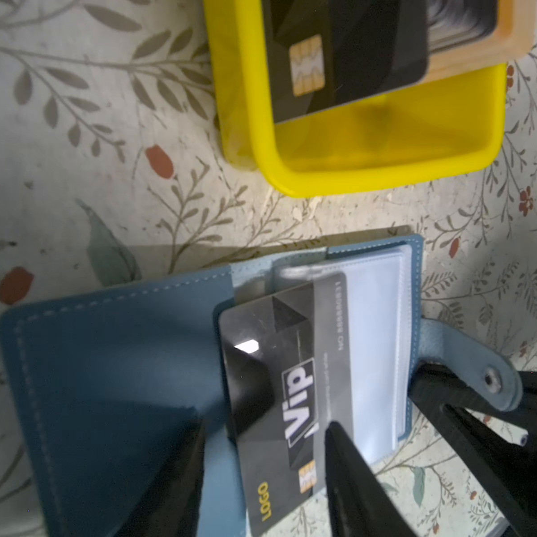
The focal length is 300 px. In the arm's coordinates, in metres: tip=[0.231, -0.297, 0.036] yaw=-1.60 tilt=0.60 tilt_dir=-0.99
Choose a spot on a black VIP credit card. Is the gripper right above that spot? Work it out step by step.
Black VIP credit card: pixel (284, 334)
Going straight down, the gripper lands at: (246, 420)
Gap right in the picture ≈ 0.015 m
Gap up in the picture ≈ 0.026 m
Picture right, in the arm's axes = (cos(yaw), sin(yaw)) = (cos(-1.60), sin(-1.60)) = (-0.029, -1.000)
Picture up, in the arm's axes = (-sin(yaw), cos(yaw)) = (1.000, -0.029)
Move = gap right · picture right + gap up · picture up = 0.015 · (-0.029, -1.000) + 0.026 · (1.000, -0.029) = (0.026, -0.016) m
New position = tip + move = (0.231, -0.297) + (0.026, -0.016) = (0.257, -0.313) m
Length of the move = √(0.026² + (-0.016)²) = 0.031 m
Lined up (within 0.02 m)? 0.031 ≥ 0.02, so no
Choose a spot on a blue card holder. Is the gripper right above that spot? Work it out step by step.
Blue card holder: pixel (112, 356)
Going straight down, the gripper lands at: (246, 420)
Gap right in the picture ≈ -0.040 m
Gap up in the picture ≈ 0.029 m
Picture right, in the arm's axes = (cos(yaw), sin(yaw)) = (cos(-1.60), sin(-1.60)) = (-0.029, -1.000)
Picture up, in the arm's axes = (-sin(yaw), cos(yaw)) = (1.000, -0.029)
Move = gap right · picture right + gap up · picture up = -0.040 · (-0.029, -1.000) + 0.029 · (1.000, -0.029) = (0.030, 0.039) m
New position = tip + move = (0.231, -0.297) + (0.030, 0.039) = (0.261, -0.258) m
Length of the move = √(0.030² + 0.039²) = 0.049 m
Lined up (within 0.02 m)? 0.049 ≥ 0.02, so no
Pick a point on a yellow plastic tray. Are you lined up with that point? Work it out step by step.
Yellow plastic tray: pixel (419, 133)
Going straight down, the gripper lands at: (246, 420)
Gap right in the picture ≈ 0.071 m
Gap up in the picture ≈ 0.095 m
Picture right, in the arm's axes = (cos(yaw), sin(yaw)) = (cos(-1.60), sin(-1.60)) = (-0.029, -1.000)
Picture up, in the arm's axes = (-sin(yaw), cos(yaw)) = (1.000, -0.029)
Move = gap right · picture right + gap up · picture up = 0.071 · (-0.029, -1.000) + 0.095 · (1.000, -0.029) = (0.093, -0.074) m
New position = tip + move = (0.231, -0.297) + (0.093, -0.074) = (0.324, -0.371) m
Length of the move = √(0.093² + (-0.074)²) = 0.119 m
Lined up (within 0.02 m)? 0.119 ≥ 0.02, so no
